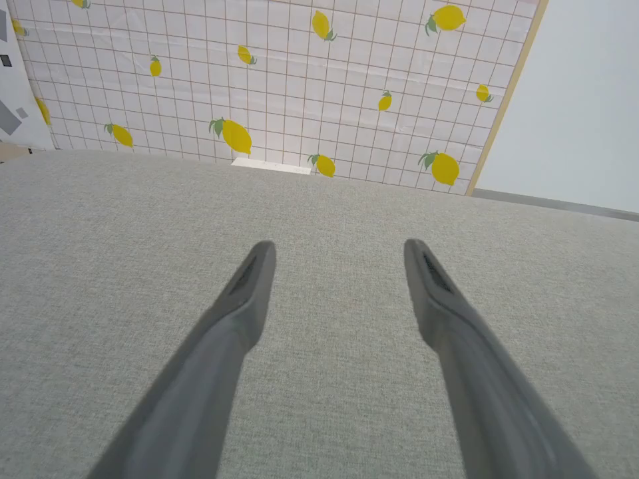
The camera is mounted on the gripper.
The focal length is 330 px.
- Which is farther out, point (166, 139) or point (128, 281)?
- Point (166, 139)
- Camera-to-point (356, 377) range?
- 19.5 cm
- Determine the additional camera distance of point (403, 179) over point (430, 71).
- 15.2 cm
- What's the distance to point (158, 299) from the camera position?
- 22.4 cm
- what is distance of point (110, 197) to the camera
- 32.0 cm
